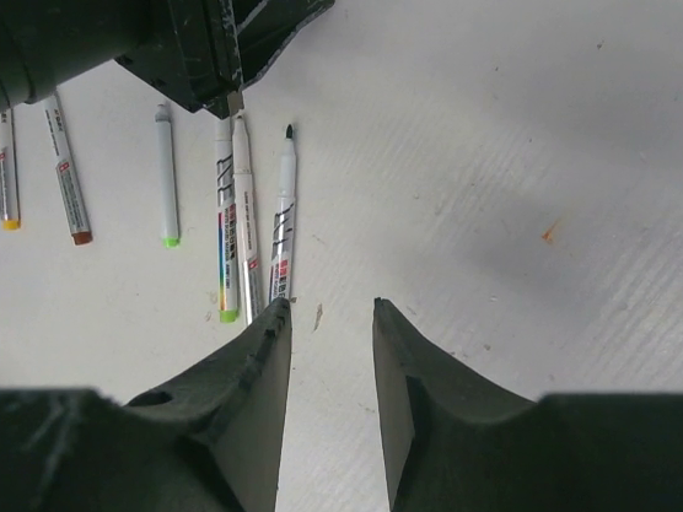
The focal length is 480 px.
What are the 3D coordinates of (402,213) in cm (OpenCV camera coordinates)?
(2.9, -2.0, 22.6)

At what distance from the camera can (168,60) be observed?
15.2 cm

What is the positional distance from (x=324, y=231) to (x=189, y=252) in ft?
0.297

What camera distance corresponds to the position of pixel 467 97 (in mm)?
207

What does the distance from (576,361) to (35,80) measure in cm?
21.7

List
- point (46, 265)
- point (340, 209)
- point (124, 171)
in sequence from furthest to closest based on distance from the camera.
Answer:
1. point (46, 265)
2. point (124, 171)
3. point (340, 209)

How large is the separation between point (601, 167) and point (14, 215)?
373mm

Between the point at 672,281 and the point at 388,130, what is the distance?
13.2 cm

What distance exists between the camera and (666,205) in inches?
7.18

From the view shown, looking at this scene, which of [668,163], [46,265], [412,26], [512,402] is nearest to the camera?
[512,402]

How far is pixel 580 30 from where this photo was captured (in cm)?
18.6

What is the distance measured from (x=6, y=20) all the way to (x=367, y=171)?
15.1cm

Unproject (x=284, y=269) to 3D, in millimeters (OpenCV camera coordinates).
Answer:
(-30, 7, 250)

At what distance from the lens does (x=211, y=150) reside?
0.266m

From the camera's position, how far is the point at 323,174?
0.787 feet

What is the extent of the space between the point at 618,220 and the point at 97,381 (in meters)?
0.331

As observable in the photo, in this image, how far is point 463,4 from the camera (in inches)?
7.98

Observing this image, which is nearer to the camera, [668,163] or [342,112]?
[668,163]

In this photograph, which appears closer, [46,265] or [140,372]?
[140,372]

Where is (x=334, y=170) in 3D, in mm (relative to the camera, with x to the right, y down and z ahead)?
(-3, -43, 237)

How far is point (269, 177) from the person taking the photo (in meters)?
0.253

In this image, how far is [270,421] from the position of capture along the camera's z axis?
0.332 feet

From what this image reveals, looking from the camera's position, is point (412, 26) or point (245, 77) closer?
point (245, 77)
